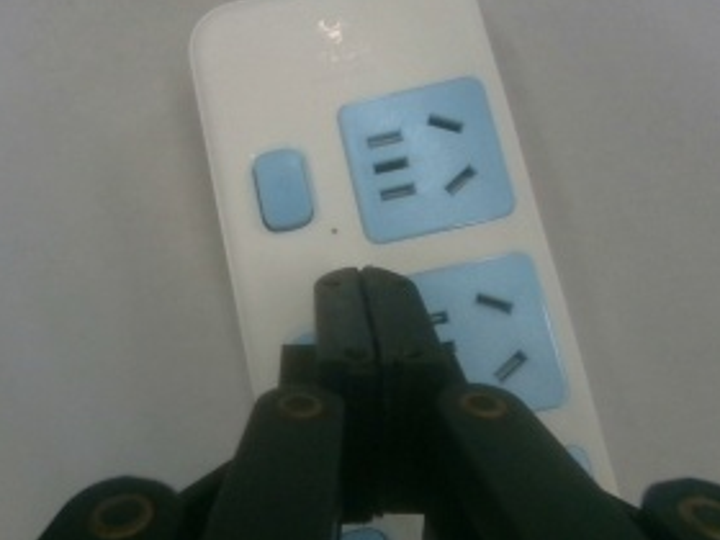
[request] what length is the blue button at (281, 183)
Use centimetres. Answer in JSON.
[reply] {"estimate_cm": 1.9}
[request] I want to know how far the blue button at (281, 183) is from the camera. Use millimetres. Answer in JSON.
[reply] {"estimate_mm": 125}
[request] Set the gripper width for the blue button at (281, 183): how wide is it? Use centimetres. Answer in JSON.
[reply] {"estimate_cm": 1.1}
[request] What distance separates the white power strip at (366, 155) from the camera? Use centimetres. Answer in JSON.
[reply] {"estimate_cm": 12.5}
